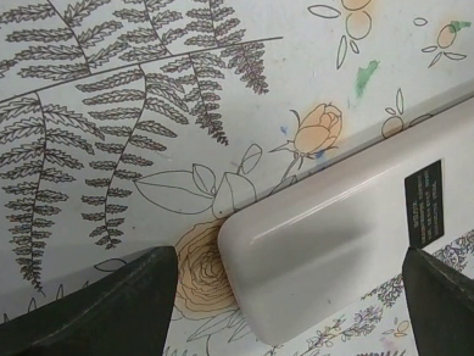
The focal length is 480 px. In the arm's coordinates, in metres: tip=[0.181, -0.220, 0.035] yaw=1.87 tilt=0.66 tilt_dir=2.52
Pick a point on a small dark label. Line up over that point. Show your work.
Small dark label: at (423, 184)
Spot straight below the gripper: (287, 256)
Offset right in the picture ≈ 0.054 m
Offset up in the picture ≈ 0.013 m
Picture right, in the arm's axes = (cos(yaw), sin(yaw)) = (cos(1.87), sin(1.87)) = (-0.295, 0.956)
Picture up, in the arm's axes = (-sin(yaw), cos(yaw)) = (-0.956, -0.295)
Move = offset right × picture right + offset up × picture up = 0.054 × (-0.295, 0.956) + 0.013 × (-0.956, -0.295) = (-0.028, 0.048) m
Target = tip + move = (0.181, -0.220) + (-0.028, 0.048) = (0.153, -0.172) m
Length of the move = √((-0.028)² + 0.048²) = 0.056 m
Lined up already (within 0.02 m)? 0.056 ≥ 0.02, so no
